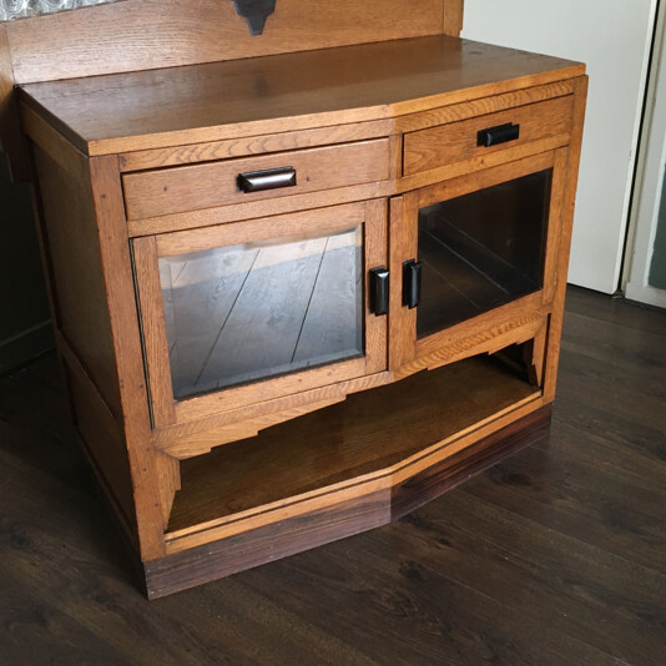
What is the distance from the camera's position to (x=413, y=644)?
133cm

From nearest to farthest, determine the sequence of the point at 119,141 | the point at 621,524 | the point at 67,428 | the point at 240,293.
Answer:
the point at 119,141
the point at 240,293
the point at 621,524
the point at 67,428

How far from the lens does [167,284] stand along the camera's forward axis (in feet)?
3.98

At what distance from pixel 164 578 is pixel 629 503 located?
0.86m

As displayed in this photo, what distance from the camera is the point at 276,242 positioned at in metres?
1.25

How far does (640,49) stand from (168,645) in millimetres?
1711

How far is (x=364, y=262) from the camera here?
1324 mm

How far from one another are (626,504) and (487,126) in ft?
2.52

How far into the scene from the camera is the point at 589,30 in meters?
2.09

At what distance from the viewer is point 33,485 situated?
66.3 inches

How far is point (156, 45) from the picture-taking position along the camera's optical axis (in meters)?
1.42

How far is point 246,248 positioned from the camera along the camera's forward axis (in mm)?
1241

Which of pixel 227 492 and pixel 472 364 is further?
pixel 472 364

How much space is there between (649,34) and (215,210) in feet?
4.55

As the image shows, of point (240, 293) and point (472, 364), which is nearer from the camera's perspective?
point (240, 293)

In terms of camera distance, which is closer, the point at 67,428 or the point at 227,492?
the point at 227,492

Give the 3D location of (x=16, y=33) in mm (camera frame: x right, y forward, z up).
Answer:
(-502, 1296, 475)

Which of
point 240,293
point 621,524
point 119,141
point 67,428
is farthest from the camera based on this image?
point 67,428

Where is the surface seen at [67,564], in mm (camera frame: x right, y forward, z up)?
(-462, 1494, -401)

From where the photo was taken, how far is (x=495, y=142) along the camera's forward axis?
1.36 metres

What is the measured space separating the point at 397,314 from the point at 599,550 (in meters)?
0.56

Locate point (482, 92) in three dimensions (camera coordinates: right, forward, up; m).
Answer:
(0.24, 1.31, 0.38)

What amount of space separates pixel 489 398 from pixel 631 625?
0.51 meters
